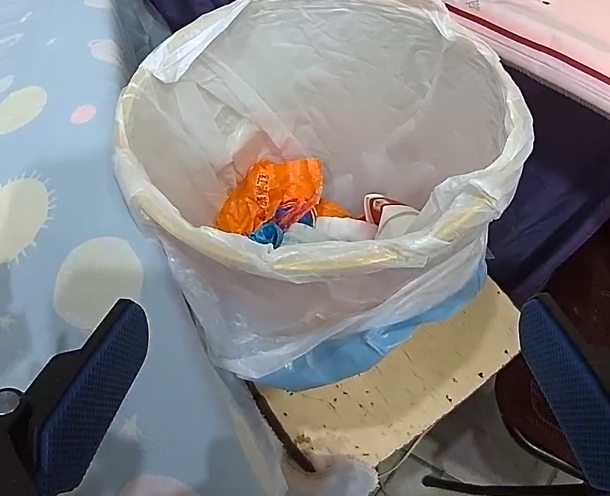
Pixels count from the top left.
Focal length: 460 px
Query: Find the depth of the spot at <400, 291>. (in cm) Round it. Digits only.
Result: 23
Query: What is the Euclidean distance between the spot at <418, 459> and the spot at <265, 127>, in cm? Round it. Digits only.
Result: 73
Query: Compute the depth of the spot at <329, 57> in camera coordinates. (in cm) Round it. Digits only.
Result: 37
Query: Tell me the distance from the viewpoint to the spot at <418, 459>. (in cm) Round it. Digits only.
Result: 83
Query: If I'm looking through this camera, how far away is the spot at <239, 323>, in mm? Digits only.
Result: 239
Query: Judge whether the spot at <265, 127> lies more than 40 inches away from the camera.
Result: nope
